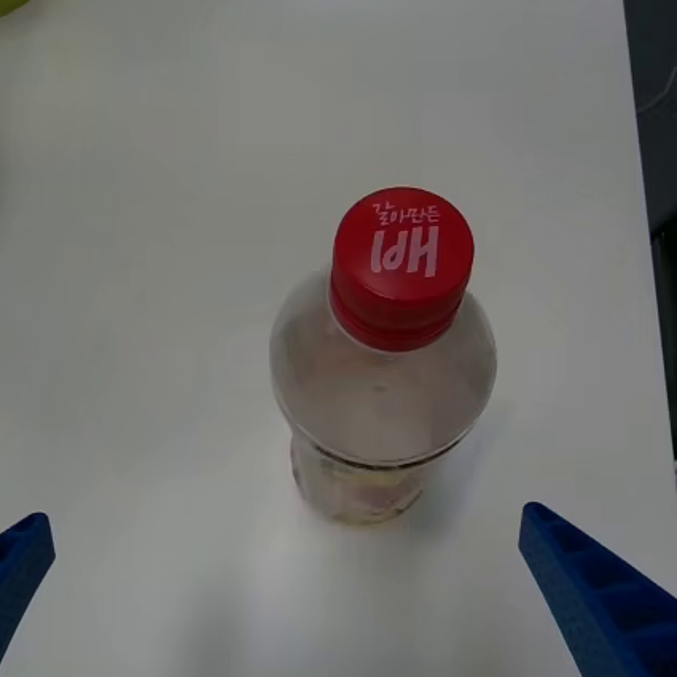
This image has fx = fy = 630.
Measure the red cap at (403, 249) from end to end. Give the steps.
Actual size ≈ 3.8 cm
Edges: (391, 351), (411, 188)
Size in the image = √((411 - 391)² + (351 - 188)²) = 164 px
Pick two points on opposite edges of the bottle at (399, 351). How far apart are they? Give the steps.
Actual size ≈ 6.7 cm
Edges: (273, 378), (491, 332)
Size in the image = √((491 - 273)² + (378 - 332)²) = 223 px
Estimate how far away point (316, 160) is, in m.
0.399
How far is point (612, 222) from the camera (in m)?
0.366
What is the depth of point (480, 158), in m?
0.390
